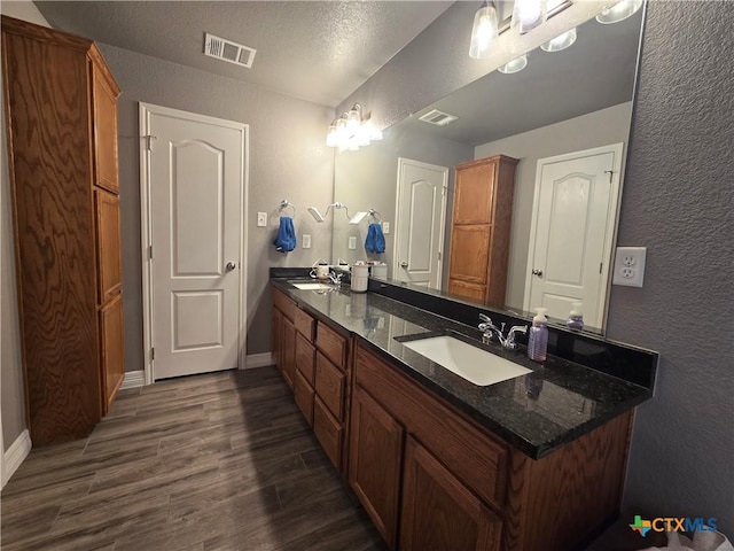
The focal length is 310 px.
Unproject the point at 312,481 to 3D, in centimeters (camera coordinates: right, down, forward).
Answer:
(-27, 101, 154)

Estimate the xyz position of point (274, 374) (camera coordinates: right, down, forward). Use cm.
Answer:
(-81, 87, 274)

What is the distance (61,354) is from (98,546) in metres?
1.02

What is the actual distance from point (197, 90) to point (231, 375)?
2.31 meters

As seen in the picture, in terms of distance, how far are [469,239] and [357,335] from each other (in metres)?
0.74

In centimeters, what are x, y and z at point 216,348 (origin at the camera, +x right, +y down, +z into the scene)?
(-129, 62, 270)

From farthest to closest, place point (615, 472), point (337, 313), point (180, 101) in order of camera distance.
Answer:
1. point (180, 101)
2. point (337, 313)
3. point (615, 472)

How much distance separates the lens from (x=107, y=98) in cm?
188

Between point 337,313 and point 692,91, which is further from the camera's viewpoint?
point 337,313

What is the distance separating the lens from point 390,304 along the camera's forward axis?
75.1 inches

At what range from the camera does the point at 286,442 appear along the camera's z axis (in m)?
1.83

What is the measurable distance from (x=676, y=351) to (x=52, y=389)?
2720 millimetres

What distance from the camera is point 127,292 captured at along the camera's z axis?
2.37 meters

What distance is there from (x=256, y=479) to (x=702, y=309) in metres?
1.83

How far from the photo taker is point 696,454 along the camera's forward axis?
2.66ft

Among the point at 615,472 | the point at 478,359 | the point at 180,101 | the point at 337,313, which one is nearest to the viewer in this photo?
the point at 615,472

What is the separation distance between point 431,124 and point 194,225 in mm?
1952

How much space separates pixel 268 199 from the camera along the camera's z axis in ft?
9.09

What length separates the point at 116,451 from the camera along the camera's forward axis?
1.71 meters

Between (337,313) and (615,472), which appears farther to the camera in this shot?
(337,313)

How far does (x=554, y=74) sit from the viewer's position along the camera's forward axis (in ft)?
3.83

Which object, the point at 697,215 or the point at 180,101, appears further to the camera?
the point at 180,101

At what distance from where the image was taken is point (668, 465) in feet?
2.80
